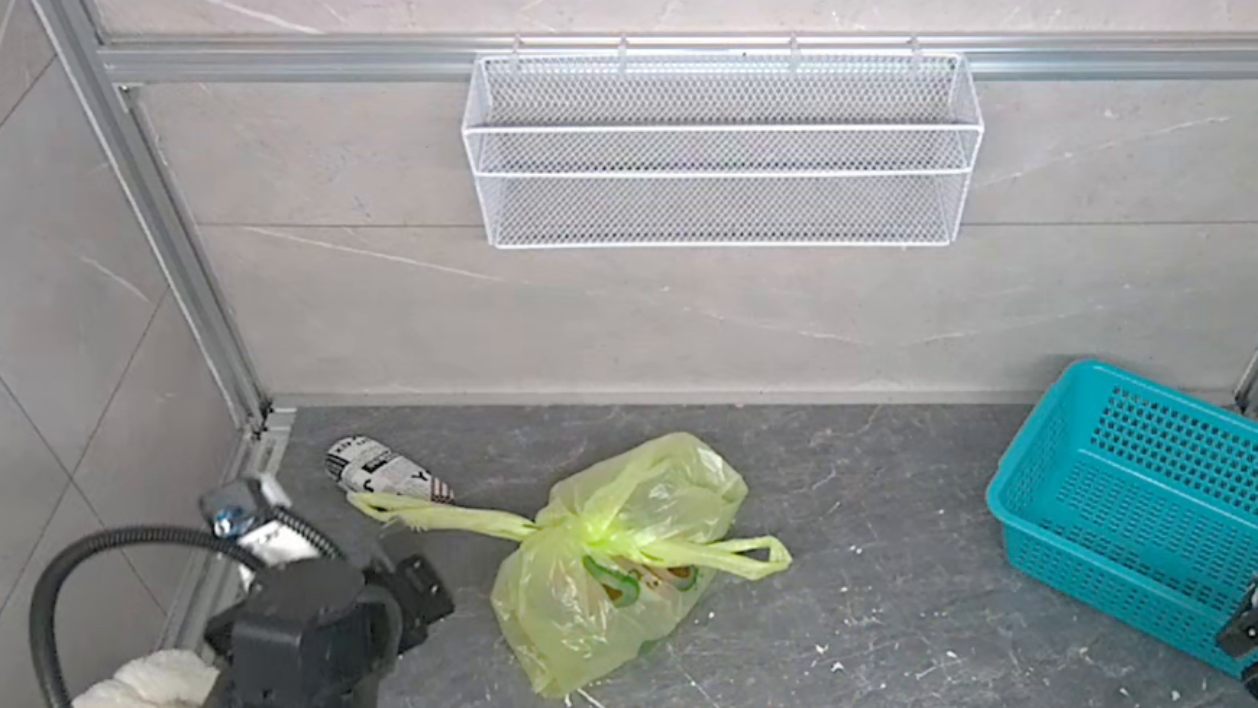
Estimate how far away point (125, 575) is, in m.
1.027
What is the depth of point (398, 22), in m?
0.919
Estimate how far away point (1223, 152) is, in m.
1.017
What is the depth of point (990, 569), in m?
1.080
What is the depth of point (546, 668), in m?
0.996
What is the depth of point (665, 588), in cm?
97.6
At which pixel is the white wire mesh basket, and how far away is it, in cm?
(846, 161), 90.1 cm
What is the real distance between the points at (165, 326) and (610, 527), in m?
0.535
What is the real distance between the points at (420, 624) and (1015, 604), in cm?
63.0
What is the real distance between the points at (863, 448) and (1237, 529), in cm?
40.2
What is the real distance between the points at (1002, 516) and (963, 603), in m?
0.111
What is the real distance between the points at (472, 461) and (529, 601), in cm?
30.4
